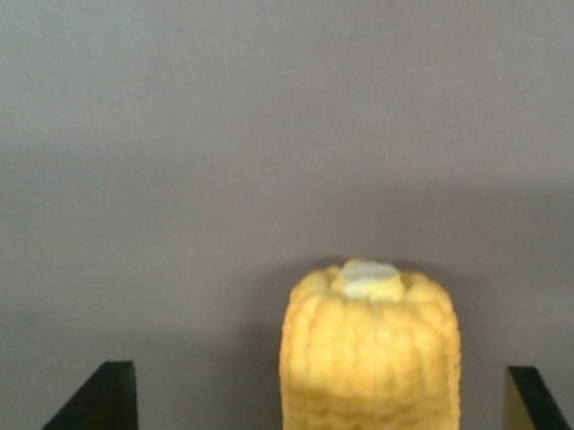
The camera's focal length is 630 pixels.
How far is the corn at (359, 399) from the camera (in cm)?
17.2
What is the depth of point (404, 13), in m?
0.192
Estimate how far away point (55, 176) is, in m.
0.197
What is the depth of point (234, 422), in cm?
20.5
